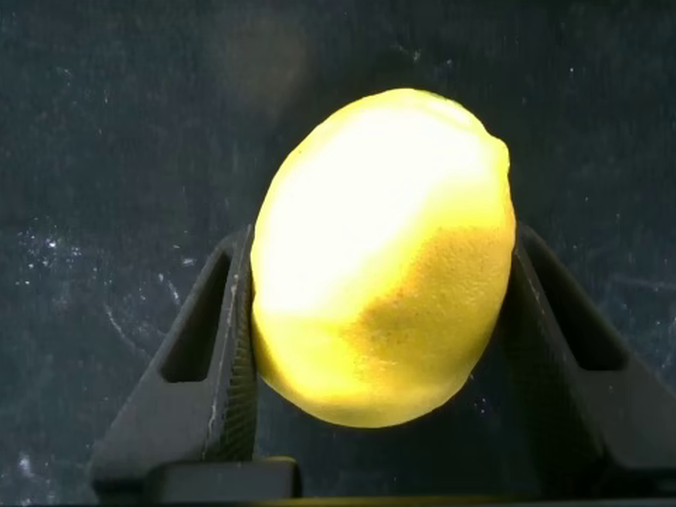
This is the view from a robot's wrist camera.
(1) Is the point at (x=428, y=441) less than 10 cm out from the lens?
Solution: no
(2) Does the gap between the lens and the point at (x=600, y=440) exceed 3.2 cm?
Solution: yes
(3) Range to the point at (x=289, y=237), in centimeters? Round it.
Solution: I'd say 9 cm.
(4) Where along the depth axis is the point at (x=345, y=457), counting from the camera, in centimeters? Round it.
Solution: Close to 15 cm.
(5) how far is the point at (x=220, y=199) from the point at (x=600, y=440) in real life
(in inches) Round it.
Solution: approx 4 in
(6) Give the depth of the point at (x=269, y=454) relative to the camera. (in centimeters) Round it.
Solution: I'd say 15 cm.
